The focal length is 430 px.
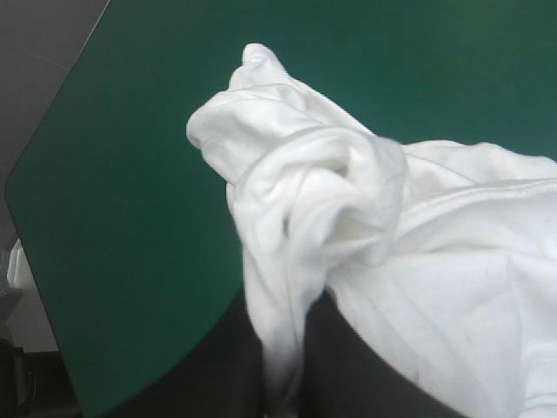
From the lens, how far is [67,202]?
0.55 meters

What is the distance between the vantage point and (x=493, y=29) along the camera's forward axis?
0.940 feet

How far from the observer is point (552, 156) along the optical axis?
0.25 metres

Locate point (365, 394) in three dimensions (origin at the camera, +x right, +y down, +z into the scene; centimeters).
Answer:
(1.3, 3.1, 6.5)

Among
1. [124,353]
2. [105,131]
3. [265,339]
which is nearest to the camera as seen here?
[265,339]

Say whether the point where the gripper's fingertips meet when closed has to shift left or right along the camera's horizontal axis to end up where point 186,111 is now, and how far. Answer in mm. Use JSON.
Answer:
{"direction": "left", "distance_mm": 98}

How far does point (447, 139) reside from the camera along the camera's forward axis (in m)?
0.28

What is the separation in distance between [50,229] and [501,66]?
0.54 m

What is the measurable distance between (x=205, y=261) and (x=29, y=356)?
270 millimetres

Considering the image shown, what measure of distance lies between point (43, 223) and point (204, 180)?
0.973ft

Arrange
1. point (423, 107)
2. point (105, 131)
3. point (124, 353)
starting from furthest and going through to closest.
point (105, 131), point (124, 353), point (423, 107)

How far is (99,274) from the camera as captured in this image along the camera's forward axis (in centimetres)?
48.1

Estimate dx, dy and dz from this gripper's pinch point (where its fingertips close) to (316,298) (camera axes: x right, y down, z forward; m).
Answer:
(0.008, -0.007, -0.022)

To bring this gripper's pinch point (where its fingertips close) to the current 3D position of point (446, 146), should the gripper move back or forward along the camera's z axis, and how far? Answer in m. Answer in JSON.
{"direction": "forward", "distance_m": 0.156}

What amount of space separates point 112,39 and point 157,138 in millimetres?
193

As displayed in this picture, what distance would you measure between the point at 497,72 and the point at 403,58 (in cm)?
6.7

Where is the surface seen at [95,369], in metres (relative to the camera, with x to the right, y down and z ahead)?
(-0.188, 0.186, 0.447)

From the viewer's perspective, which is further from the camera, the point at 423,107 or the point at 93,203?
the point at 93,203

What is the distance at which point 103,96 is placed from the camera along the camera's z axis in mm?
557

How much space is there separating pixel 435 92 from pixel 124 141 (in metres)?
0.36

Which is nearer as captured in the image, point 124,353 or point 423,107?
point 423,107

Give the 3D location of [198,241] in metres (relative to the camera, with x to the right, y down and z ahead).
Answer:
(-0.073, 0.049, 0.399)

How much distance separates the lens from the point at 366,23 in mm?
346

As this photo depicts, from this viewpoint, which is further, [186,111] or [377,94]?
[186,111]

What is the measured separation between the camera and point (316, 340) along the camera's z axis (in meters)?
0.08

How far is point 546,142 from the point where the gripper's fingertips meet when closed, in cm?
21.1

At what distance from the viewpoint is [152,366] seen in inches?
15.51
